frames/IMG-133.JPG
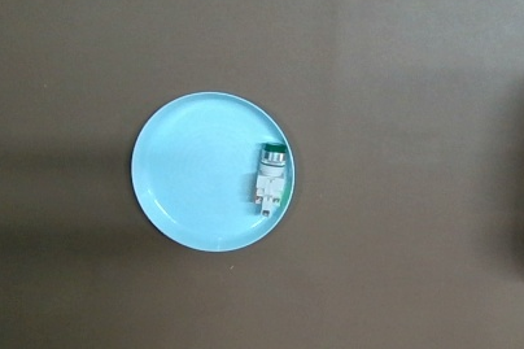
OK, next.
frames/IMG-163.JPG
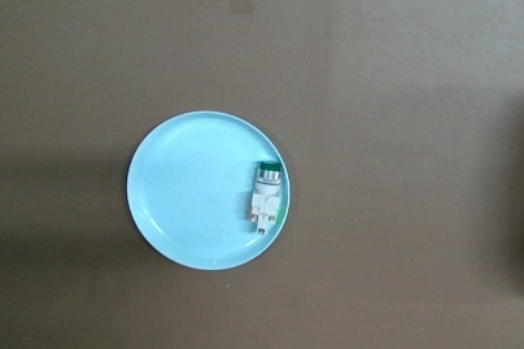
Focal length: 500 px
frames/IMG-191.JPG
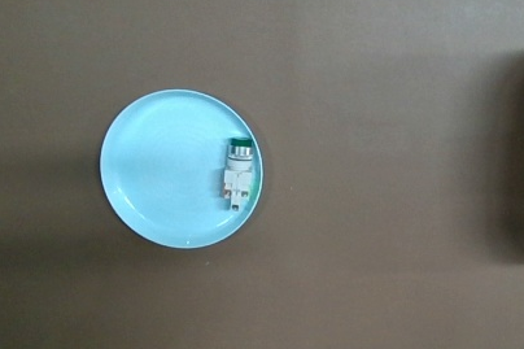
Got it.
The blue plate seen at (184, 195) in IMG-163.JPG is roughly 18.7 cm across.
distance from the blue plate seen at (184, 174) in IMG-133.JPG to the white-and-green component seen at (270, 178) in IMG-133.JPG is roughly 10.5 cm
